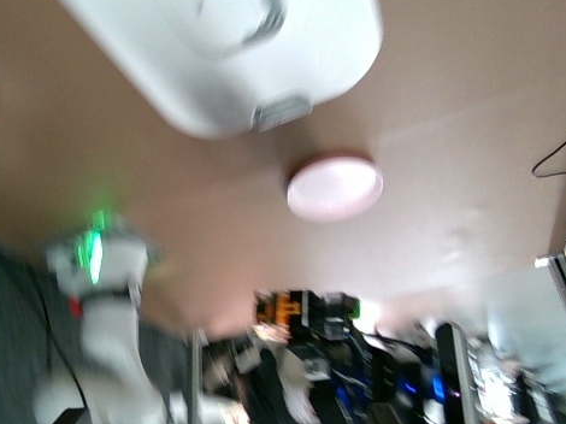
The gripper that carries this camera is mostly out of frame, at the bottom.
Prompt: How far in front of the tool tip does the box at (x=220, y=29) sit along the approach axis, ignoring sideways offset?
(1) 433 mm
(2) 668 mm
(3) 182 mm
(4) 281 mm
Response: (4) 281 mm

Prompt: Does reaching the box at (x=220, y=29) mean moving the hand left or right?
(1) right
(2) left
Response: (2) left

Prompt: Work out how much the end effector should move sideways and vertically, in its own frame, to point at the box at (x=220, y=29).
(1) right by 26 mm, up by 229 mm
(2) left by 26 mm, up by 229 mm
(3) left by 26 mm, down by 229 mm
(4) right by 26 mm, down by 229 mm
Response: (2) left by 26 mm, up by 229 mm

